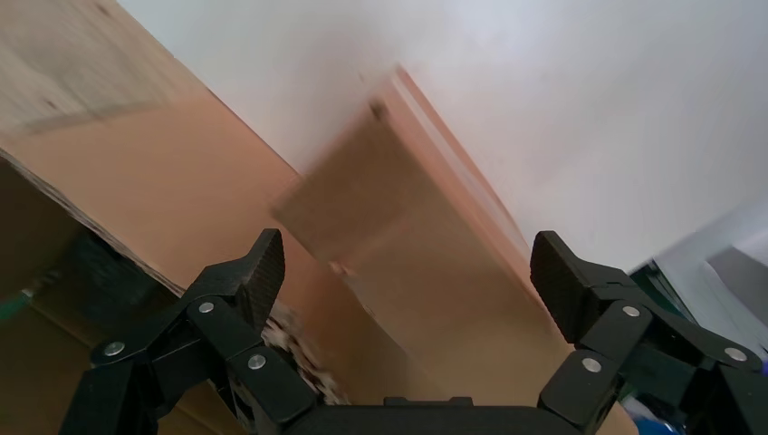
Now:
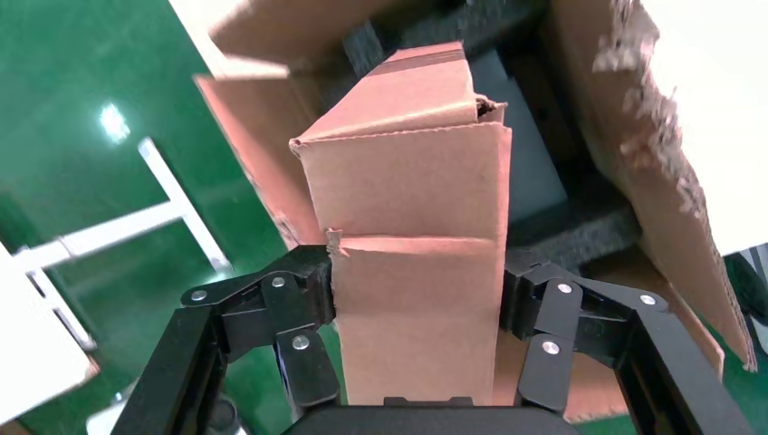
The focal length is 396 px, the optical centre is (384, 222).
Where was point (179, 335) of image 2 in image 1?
on the gripper
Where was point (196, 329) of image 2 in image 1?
on the gripper
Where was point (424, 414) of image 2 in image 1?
on the gripper
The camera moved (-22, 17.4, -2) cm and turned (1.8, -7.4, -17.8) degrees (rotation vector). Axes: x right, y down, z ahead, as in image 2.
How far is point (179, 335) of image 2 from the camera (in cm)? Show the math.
Match in image 1: it moves with the camera, so can't triangulate
Depth by eye ~ 9.9 cm
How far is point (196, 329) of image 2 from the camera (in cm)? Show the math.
Match in image 1: it moves with the camera, so can't triangulate
Depth by eye ~ 10.2 cm
